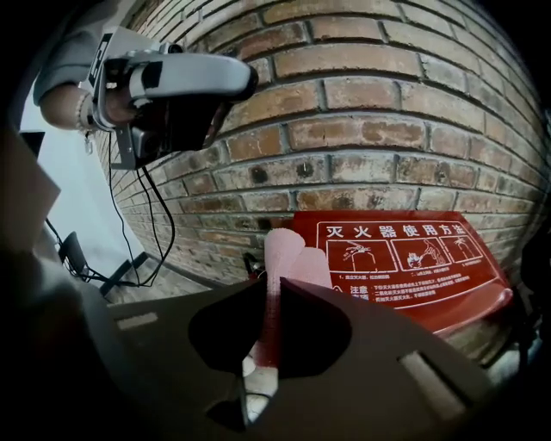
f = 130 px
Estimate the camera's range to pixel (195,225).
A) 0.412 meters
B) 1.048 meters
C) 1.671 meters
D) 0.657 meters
A) 0.412 meters
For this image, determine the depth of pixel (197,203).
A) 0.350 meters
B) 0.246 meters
A) 0.350 meters
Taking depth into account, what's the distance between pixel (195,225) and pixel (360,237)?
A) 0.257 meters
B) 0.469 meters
B) 0.469 meters
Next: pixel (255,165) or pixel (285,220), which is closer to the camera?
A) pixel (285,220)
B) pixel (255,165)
B) pixel (255,165)
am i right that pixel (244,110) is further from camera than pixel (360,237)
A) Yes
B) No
A) Yes
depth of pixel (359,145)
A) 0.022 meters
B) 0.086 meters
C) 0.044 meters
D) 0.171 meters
D) 0.171 meters
